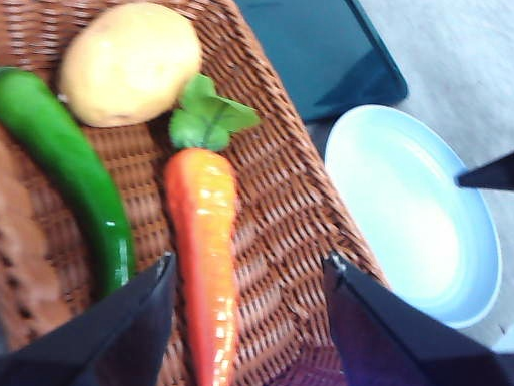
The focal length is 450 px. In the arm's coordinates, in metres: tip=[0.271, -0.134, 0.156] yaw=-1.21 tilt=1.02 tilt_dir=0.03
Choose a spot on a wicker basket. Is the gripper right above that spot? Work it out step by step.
Wicker basket: pixel (17, 10)
Spot straight below the gripper: (120, 363)
Gap right in the picture ≈ -0.098 m
Gap up in the picture ≈ 0.170 m
Picture right, in the arm's axes = (cos(yaw), sin(yaw)) = (cos(-1.21), sin(-1.21)) = (0.353, -0.936)
Picture up, in the arm's axes = (-sin(yaw), cos(yaw)) = (0.936, 0.353)
Move = gap right × picture right + gap up × picture up = -0.098 × (0.353, -0.936) + 0.170 × (0.936, 0.353) = (0.125, 0.152) m
Target = tip + move = (0.271, -0.134) + (0.125, 0.152) = (0.396, 0.018) m
Distance to move = √(0.125² + 0.152²) = 0.197 m
Lined up (within 0.02 m)? 0.197 ≥ 0.02, so no
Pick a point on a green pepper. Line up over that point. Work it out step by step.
Green pepper: pixel (21, 100)
Spot straight below the gripper: (120, 363)
Gap right in the picture ≈ -0.081 m
Gap up in the picture ≈ 0.112 m
Picture right, in the arm's axes = (cos(yaw), sin(yaw)) = (cos(-1.21), sin(-1.21)) = (0.353, -0.936)
Picture up, in the arm's axes = (-sin(yaw), cos(yaw)) = (0.936, 0.353)
Move = gap right × picture right + gap up × picture up = -0.081 × (0.353, -0.936) + 0.112 × (0.936, 0.353) = (0.076, 0.115) m
Target = tip + move = (0.271, -0.134) + (0.076, 0.115) = (0.347, -0.019) m
Distance to move = √(0.076² + 0.115²) = 0.138 m
Lined up before the move (within 0.02 m)? 0.138 ≥ 0.02, so no
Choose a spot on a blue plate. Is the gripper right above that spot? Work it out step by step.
Blue plate: pixel (429, 231)
Spot straight below the gripper: (120, 363)
Gap right in the picture ≈ 0.267 m
Gap up in the picture ≈ 0.140 m
Picture right, in the arm's axes = (cos(yaw), sin(yaw)) = (cos(-1.21), sin(-1.21)) = (0.353, -0.936)
Picture up, in the arm's axes = (-sin(yaw), cos(yaw)) = (0.936, 0.353)
Move = gap right × picture right + gap up × picture up = 0.267 × (0.353, -0.936) + 0.140 × (0.936, 0.353) = (0.225, -0.200) m
Target = tip + move = (0.271, -0.134) + (0.225, -0.200) = (0.496, -0.334) m
Distance to move = √(0.225² + (-0.200)²) = 0.301 m
Lined up (within 0.02 m)? 0.301 ≥ 0.02, so no
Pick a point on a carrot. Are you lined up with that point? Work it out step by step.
Carrot: pixel (199, 177)
Spot straight below the gripper: (120, 363)
Gap right in the picture ≈ 0.018 m
Gap up in the picture ≈ 0.092 m
Picture right, in the arm's axes = (cos(yaw), sin(yaw)) = (cos(-1.21), sin(-1.21)) = (0.353, -0.936)
Picture up, in the arm's axes = (-sin(yaw), cos(yaw)) = (0.936, 0.353)
Move = gap right × picture right + gap up × picture up = 0.018 × (0.353, -0.936) + 0.092 × (0.936, 0.353) = (0.092, 0.016) m
Target = tip + move = (0.271, -0.134) + (0.092, 0.016) = (0.363, -0.118) m
Distance to move = √(0.092² + 0.016²) = 0.093 m
Lined up (within 0.02 m)? 0.093 ≥ 0.02, so no
